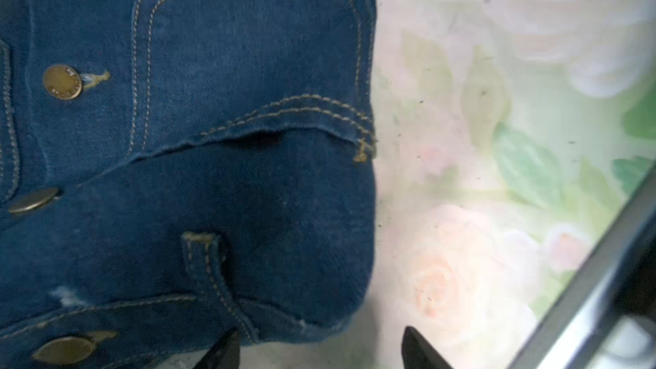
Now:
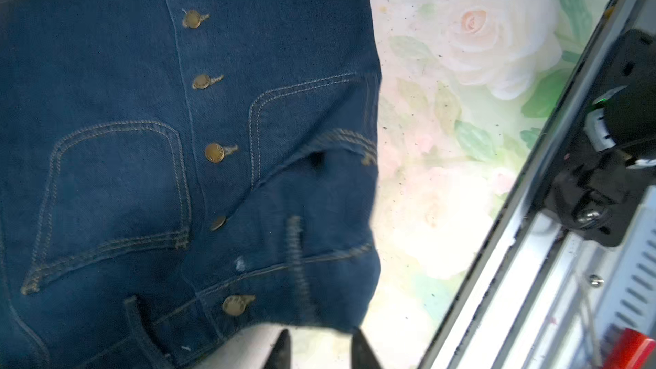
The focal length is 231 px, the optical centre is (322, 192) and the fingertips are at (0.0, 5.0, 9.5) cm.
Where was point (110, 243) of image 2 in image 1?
out of view
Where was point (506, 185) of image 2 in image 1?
[572, 257]
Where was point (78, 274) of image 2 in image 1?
out of view
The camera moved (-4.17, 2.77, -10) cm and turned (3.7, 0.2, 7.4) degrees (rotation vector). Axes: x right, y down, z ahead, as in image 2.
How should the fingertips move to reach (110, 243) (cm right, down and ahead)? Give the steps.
In image 1: out of view, so can't triangulate
Depth by eye ≈ 17.8 cm
Right of the camera ≈ -16.4 cm
Down from the camera ≈ 3.6 cm
Offset = (right, down, depth) - fingertips = (-16.4, 3.6, 17.8) - (0.0, 5.0, 9.5) = (-16.4, -1.4, 8.3) cm
Would the fingertips close on that exact spot? no
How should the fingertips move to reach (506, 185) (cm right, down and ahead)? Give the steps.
In image 1: (572, 257)
Lens distortion: small
With the camera's turn undone = (572, 257) rotated by (-3.7, -0.2, -7.4) degrees = (582, 240)
Parallax in x = 582 - 506 = 76 px
Pixels from centre = 582 - 322 = 260 px
Depth = (focal length · move right - pixels from centre · move ahead) / parallax = (231 · (-4.17) - 260 · (-10)) / 76 = (-963.27 - (-2600)) / 76 = 1636.73 / 76 = 21.5 cm
Right of the camera = (x - centre x) · depth / focal length = (506 - 322) · 21.5 / 231 = 17.1 cm
Down from the camera = (y - centre y) · depth / focal length = (185 - 192) · 21.5 / 231 = -0.7 cm
Offset = (right, down, depth) - fingertips = (17.1, -0.7, 21.5) - (0.0, 5.0, 9.5) = (17.1, -5.7, 12.0) cm
Would the fingertips close on that exact spot? no
